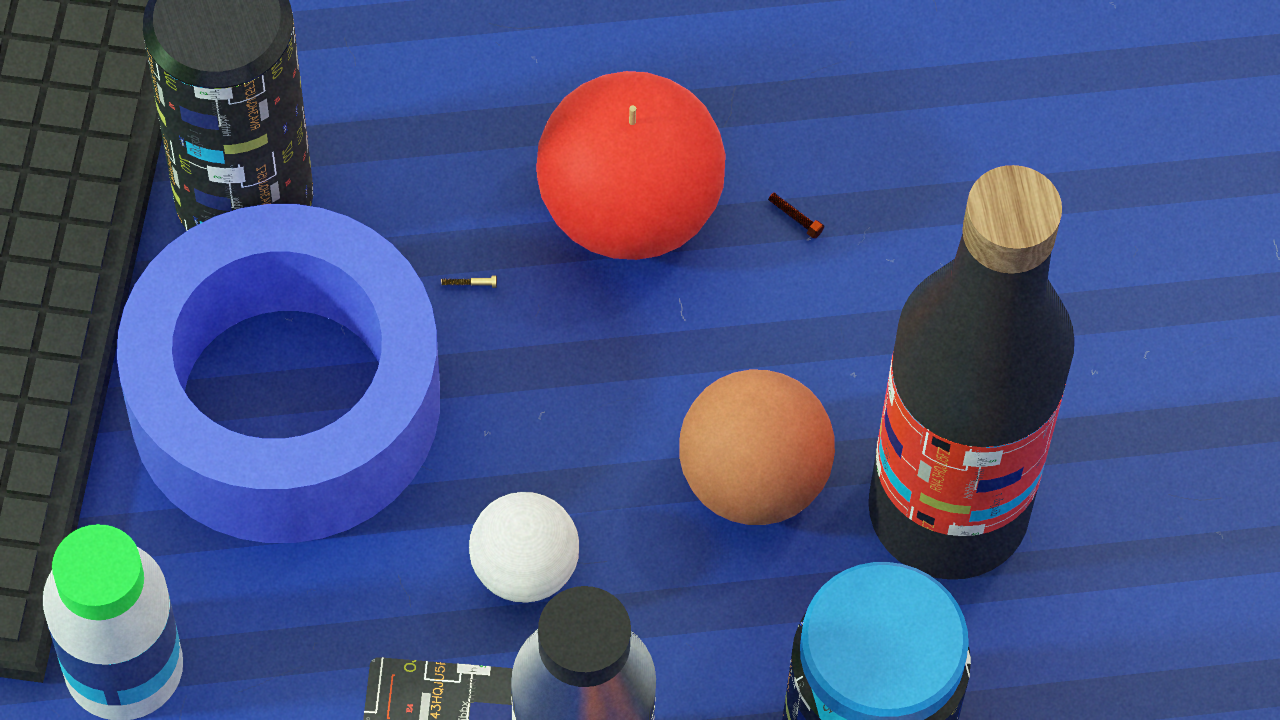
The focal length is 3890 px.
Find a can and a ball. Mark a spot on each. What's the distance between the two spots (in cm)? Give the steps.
Can: pixel (228, 104), depth ≈ 137.4 cm
Ball: pixel (524, 547), depth ≈ 138.8 cm
Difference in the image plane ≈ 18.8 cm
Depth difference = 138.8 - 137.4 = 1.4 cm
Total distance = √(difference in the image plane² + depth difference²) = √(18.8² + 1.4²) = 18.9 cm
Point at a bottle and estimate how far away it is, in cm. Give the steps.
Position in the image: (975, 387)
Opposite edges: (894, 350), (1063, 393)
Size in the image = √((1063 - 894)² + (393 - 350)²) = 174 px
Real size ≈ 5.9 cm
Distance = focal length · real size / size in the image = 3890 · 5.9 / 174 = 131.9 cm
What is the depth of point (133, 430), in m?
1.426
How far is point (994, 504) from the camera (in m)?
1.370
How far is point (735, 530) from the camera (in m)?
1.434
